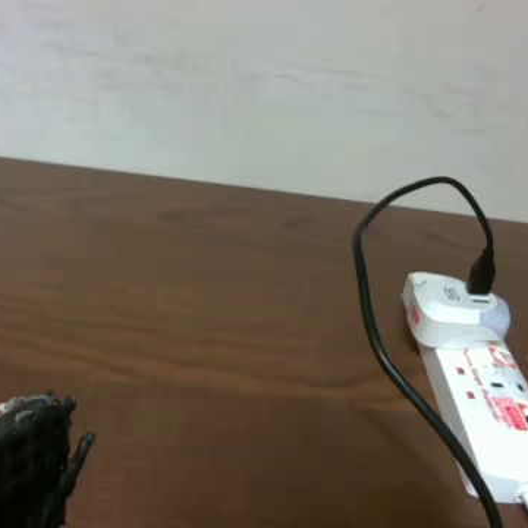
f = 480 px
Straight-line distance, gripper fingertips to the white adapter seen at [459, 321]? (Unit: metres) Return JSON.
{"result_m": 0.267}

